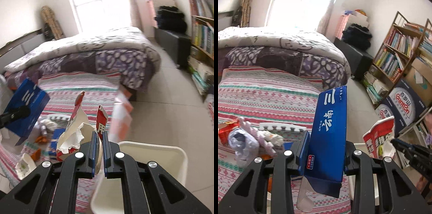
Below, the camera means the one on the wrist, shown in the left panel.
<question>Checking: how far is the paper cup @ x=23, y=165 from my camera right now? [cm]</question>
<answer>The camera is 21.9 cm from the paper cup @ x=23, y=165.</answer>
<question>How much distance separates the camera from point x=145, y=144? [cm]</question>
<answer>Roughly 26.1 cm.</answer>
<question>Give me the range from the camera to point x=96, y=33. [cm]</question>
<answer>Roughly 89.3 cm from the viewpoint.</answer>
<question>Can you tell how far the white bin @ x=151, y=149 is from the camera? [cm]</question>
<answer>Roughly 25.9 cm.</answer>
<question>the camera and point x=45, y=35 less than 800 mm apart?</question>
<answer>no</answer>
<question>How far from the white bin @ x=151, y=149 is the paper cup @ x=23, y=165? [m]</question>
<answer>~0.401 m</answer>
